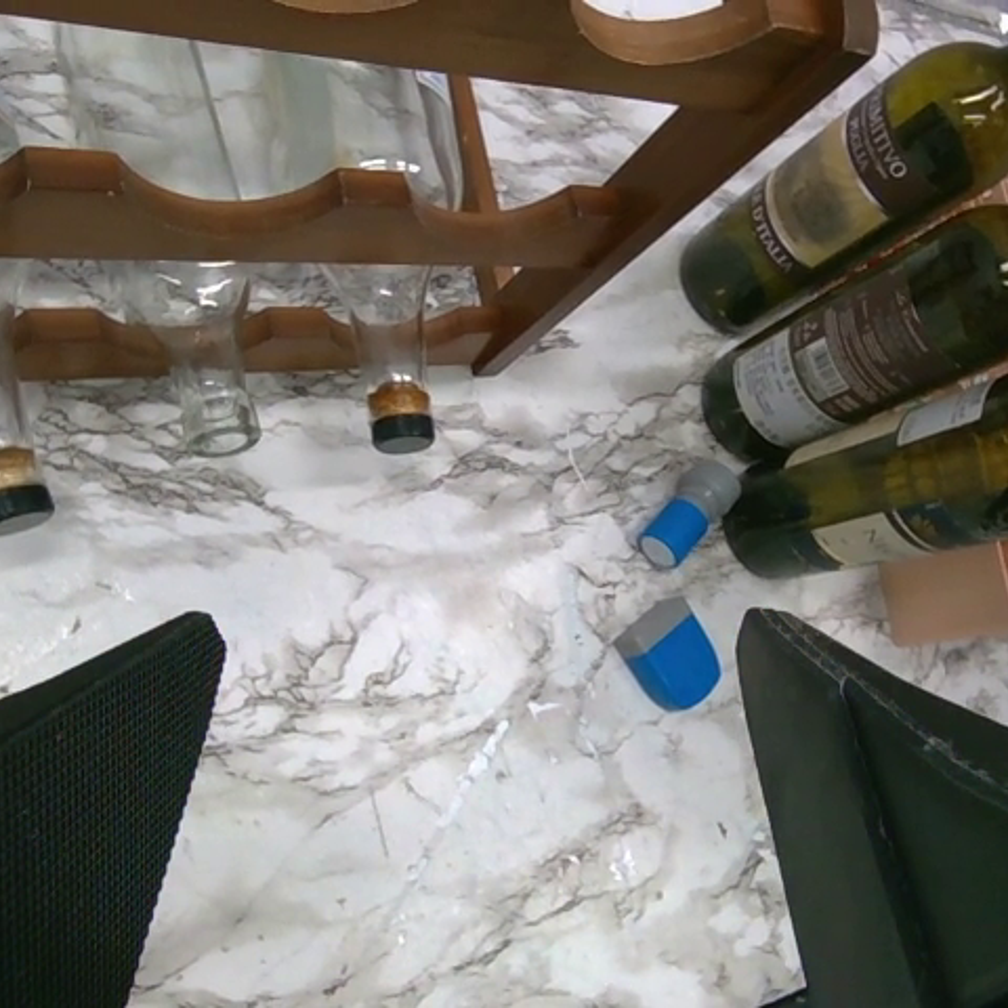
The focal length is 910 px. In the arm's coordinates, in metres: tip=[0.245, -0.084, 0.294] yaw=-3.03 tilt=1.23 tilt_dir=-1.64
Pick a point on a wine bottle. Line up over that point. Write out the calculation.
Wine bottle: at (925, 475)
Where the gripper would land: (200, 740)
Offset right in the image ~ 0.292 m
Offset up in the image ~ 0.119 m
Image right, in the arm's axes = (cos(yaw), sin(yaw)) = (cos(-3.03), sin(-3.03)) = (-0.994, -0.111)
Image up, in the arm's axes = (-sin(yaw), cos(yaw)) = (0.111, -0.994)
Move = offset right * image right + offset up * image up = 0.292 * (-0.994, -0.111) + 0.119 * (0.111, -0.994) = (-0.277, -0.151) m
Goal = tip + move = (0.245, -0.084) + (-0.277, -0.151) = (-0.032, -0.235) m
Distance to move = sqrt((-0.277)**2 + (-0.151)**2) = 0.315 m
Lined up to begin with (within 0.02 m)? 0.315 >= 0.02, so no
